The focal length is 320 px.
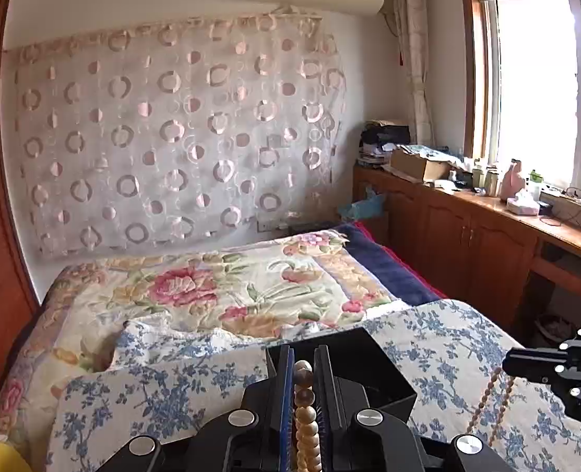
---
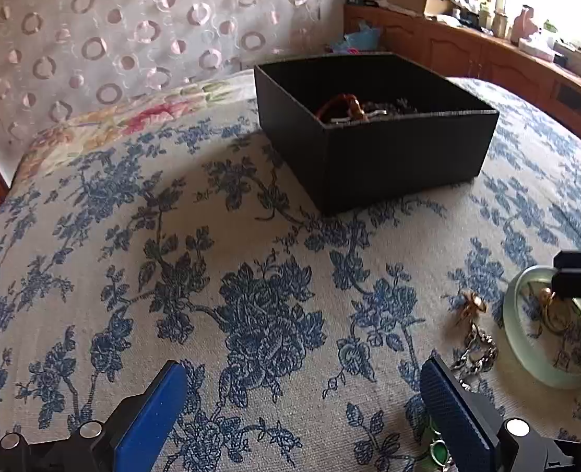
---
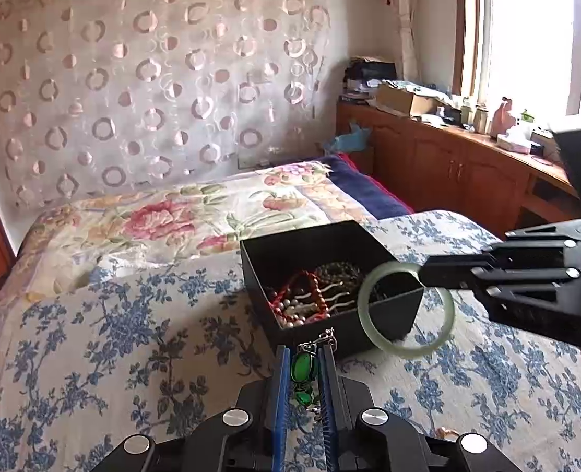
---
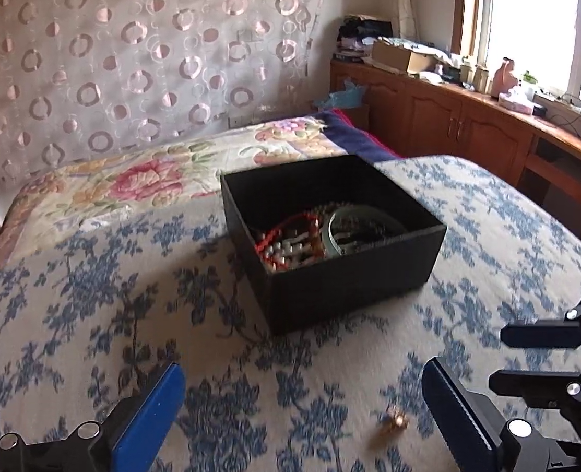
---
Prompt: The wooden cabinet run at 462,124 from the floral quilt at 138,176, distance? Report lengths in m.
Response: 1.40

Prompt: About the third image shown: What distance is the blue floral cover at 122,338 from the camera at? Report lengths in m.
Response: 0.27

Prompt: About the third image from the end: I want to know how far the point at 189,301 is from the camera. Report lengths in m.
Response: 0.15

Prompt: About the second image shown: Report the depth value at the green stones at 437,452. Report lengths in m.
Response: 0.09

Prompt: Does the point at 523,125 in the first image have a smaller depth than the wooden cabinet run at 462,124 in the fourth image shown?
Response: nope

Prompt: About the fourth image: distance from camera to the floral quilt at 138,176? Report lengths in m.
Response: 1.06

